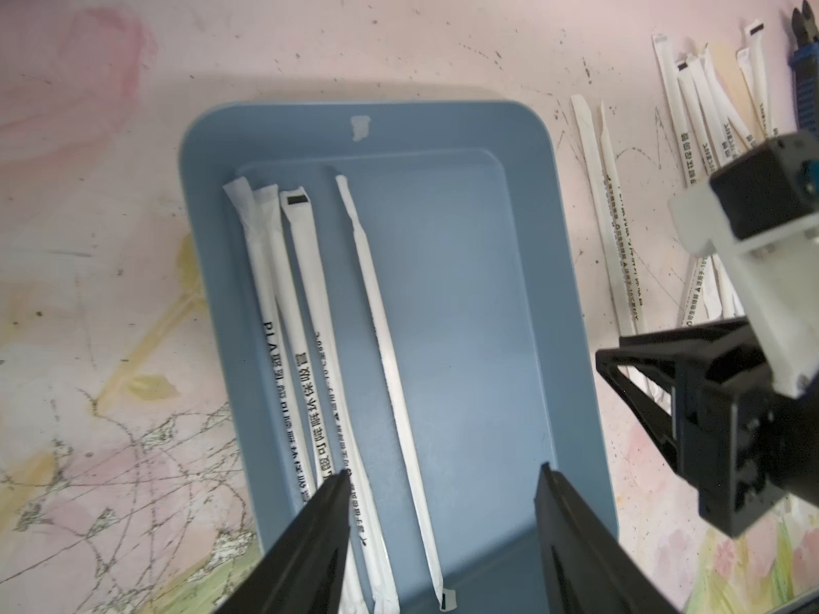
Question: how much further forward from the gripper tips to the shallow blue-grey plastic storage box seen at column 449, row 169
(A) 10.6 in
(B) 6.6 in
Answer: B

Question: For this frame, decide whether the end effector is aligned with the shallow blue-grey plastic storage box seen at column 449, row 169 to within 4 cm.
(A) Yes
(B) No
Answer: B

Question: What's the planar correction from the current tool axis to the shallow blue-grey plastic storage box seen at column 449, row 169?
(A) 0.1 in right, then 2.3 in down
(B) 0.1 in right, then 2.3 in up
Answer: B

